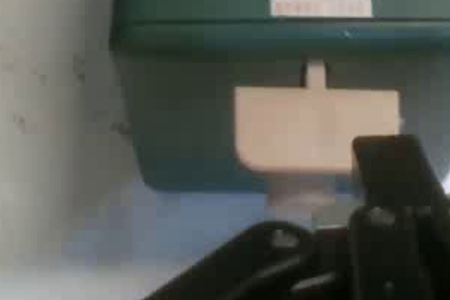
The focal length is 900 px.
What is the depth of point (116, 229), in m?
0.41
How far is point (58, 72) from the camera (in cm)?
44.3
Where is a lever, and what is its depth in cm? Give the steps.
Pixel: (316, 129)
Endpoints: (235, 122), (400, 116)
Span in the image = sqrt((400 - 235)^2 + (122 - 116)^2) = 165 px
Actual span: about 5.0 cm
Depth = focal length * actual span / span in the image = 900 * 5.0 / 165 = 27.3 cm
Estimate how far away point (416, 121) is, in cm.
31.7
